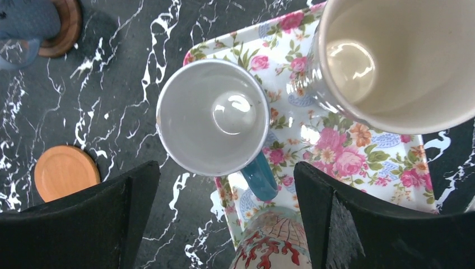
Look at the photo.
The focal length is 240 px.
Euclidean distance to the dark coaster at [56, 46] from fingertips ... 27.6 cm
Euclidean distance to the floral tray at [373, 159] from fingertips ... 18.5 cm
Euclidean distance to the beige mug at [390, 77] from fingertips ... 17.2 cm
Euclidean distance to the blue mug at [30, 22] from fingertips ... 25.8 cm
